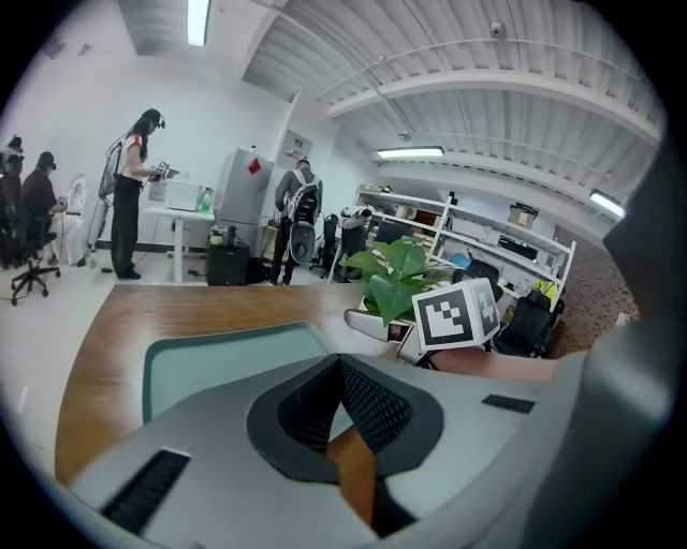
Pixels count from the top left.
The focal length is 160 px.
range to pixel column 462, row 309:
0.14 meters
depth at pixel column 216, row 262:
1.40 meters
pixel column 433, row 147 observed depth:
1.79 meters
straight-line distance pixel column 433, row 147 to pixel column 348, row 125:
1.80 meters
pixel column 316, row 152 distance to camera:
2.36 meters
pixel column 324, row 256/pixel column 207, row 148 farther from lens:
pixel column 324, row 256
